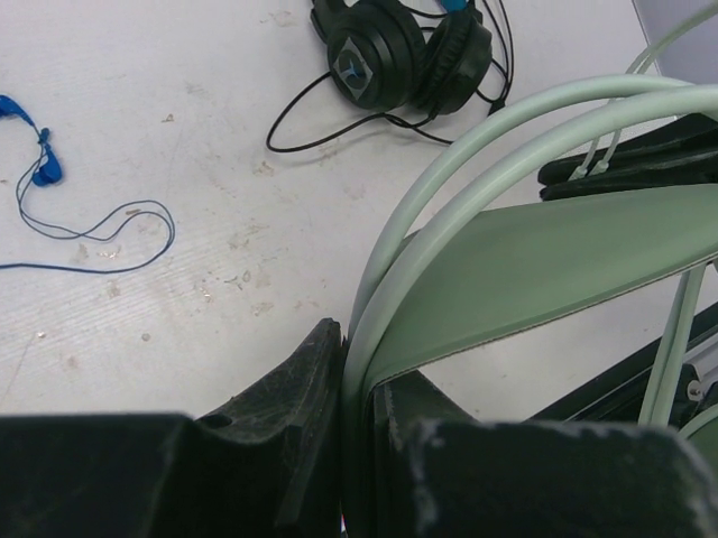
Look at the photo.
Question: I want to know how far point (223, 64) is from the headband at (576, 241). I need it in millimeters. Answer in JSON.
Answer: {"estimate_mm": 446}

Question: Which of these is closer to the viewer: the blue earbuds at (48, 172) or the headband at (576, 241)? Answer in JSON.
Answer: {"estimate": "headband"}

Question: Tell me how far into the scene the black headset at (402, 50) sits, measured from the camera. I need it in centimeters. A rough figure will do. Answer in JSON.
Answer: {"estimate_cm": 43}

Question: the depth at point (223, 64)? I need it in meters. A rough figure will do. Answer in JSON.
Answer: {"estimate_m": 0.47}

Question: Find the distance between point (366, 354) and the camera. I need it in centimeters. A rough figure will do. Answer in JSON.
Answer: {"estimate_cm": 10}

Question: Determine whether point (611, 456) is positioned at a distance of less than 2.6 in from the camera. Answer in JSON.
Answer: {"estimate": true}

